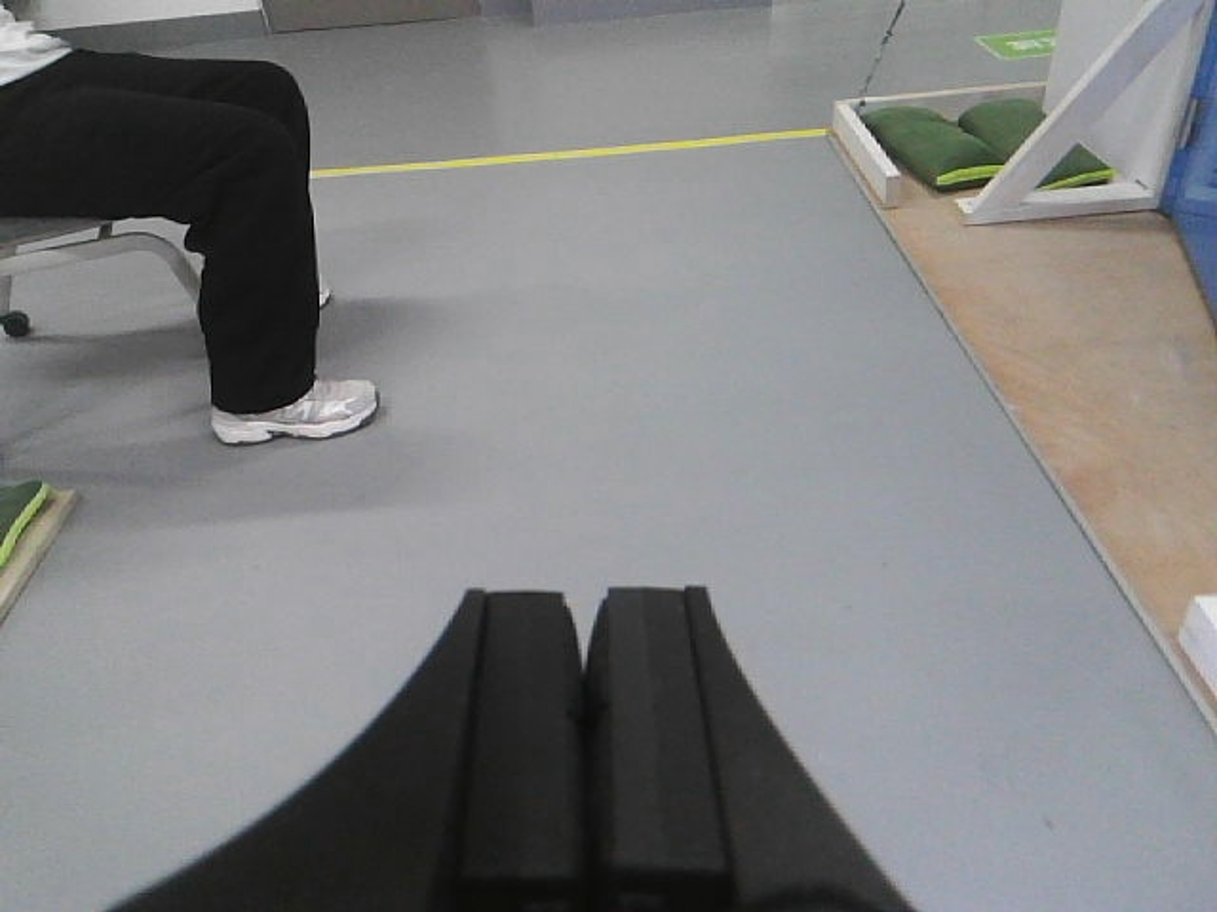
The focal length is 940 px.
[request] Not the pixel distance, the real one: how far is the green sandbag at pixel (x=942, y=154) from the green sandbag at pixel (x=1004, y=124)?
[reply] roughly 25.5 cm
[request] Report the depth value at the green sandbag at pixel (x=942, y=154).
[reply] roughly 221.4 cm
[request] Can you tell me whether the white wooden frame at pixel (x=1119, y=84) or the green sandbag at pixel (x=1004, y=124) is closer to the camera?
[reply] the white wooden frame
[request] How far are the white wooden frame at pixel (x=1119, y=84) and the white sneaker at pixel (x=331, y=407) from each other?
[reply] roughly 167.2 cm
